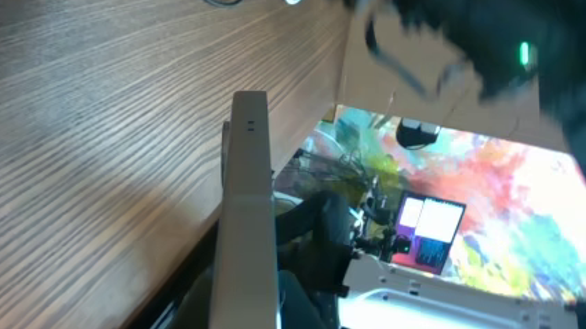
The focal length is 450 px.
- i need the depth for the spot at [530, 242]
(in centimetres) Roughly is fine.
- 246cm
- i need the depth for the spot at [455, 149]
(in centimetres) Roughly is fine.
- 247cm
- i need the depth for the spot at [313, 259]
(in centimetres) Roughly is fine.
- 48cm
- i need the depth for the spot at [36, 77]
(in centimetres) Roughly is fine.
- 22cm
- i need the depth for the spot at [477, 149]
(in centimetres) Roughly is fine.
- 244cm
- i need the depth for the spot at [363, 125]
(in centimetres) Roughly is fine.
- 254cm
